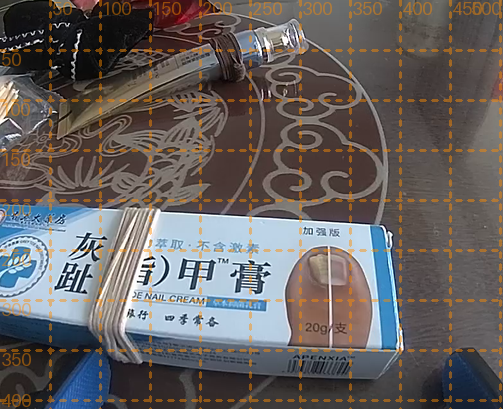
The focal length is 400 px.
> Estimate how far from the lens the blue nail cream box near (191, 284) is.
9.7 centimeters
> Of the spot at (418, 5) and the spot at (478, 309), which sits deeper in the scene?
the spot at (418, 5)
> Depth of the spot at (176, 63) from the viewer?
19.1 centimeters
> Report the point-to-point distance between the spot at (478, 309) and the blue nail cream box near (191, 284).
9.2 centimeters
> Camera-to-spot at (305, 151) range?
16.2 centimeters
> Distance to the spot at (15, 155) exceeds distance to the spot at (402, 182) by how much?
2.6 centimeters
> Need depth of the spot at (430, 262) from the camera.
12.5 centimeters
